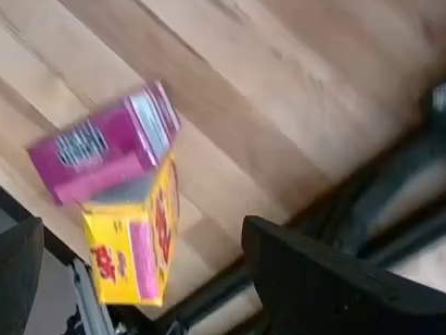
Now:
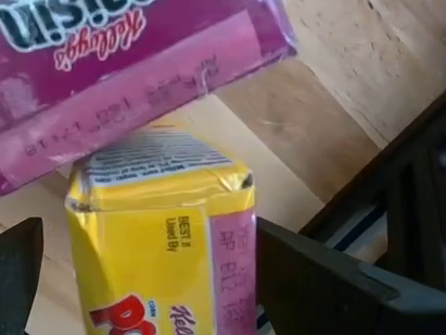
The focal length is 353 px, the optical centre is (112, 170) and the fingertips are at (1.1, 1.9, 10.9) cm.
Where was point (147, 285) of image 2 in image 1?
[108, 242]
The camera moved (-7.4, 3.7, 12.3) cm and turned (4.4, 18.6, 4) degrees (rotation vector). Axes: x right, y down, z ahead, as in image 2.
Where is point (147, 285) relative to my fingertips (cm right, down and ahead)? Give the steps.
Same point in image 1: (108, 242)
Lens distortion: small
Corrected for the turn = (108, 242) rotated by (-4.4, -18.6, -4) degrees = (-6, 280)
Disparity in x = -6 - 147 = -153 px
Pixels from centre = -6 - 112 = -118 px
Depth = (focal length × move right - pixels from centre × move ahead) / disparity = (353 × (-7.4) - (-118) × 12.3) / (-153) = (-2612.2 - (-1451.4)) / (-153) = -1160.8 / (-153) = 7.6 cm
Right of the camera = (x - centre x) × depth / focal length = (147 - 112) × 7.6 / 353 = 0.8 cm
Down from the camera = (y - centre y) × depth / focal length = (285 - 170) × 7.6 / 353 = 2.5 cm
From the fingertips = (right, down, depth) - fingertips = (0.8, 2.5, 7.6) - (1.1, 1.9, 10.9) = (-0.3, 0.6, -3.3) cm
Between the fingers? maybe
